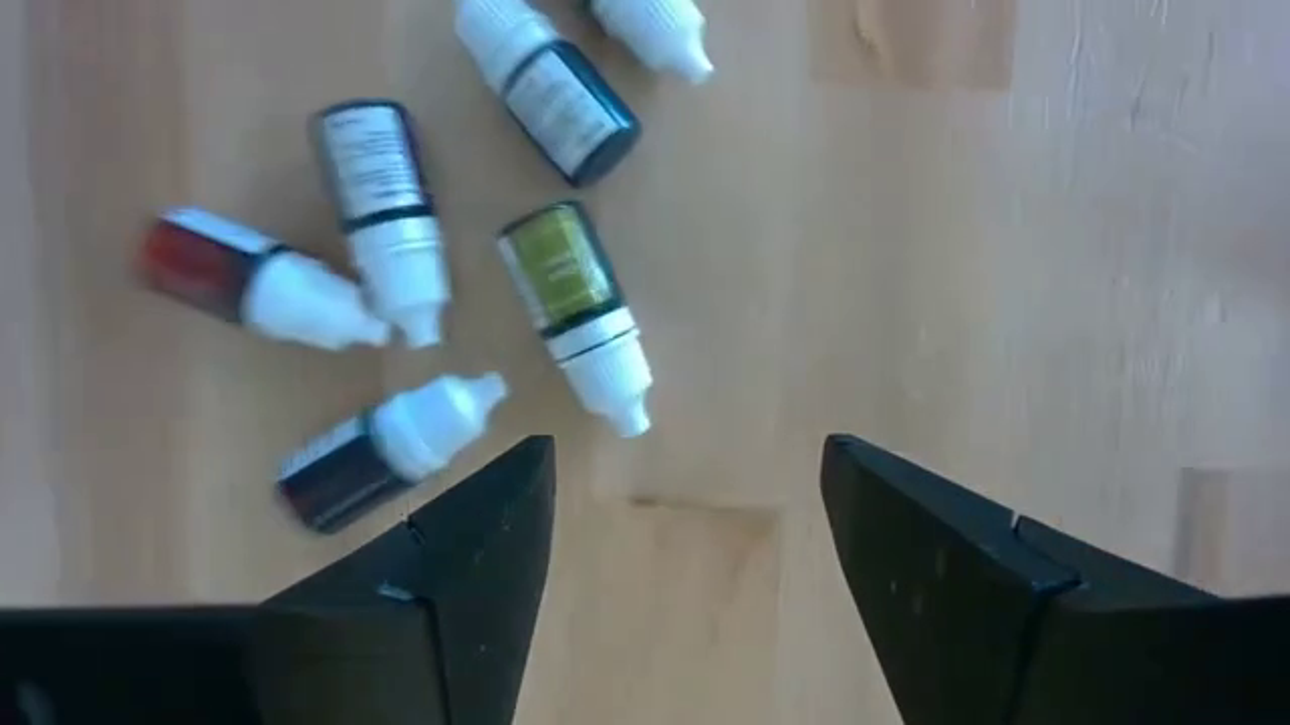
> How long is it, the white-capped dropper bottle seen at column 369, row 460?
4.8 cm
> Determine the physical width of the white dropper cap seen at column 607, row 373.
1.5 cm
> Please compute the straight-line distance between the white dropper cap seen at column 607, row 373 and the white-capped dropper bottle seen at column 369, row 460.
5.0 cm
> For a 3 cm opening, is the white-capped dropper bottle seen at column 369, row 460 narrow enough?
Yep
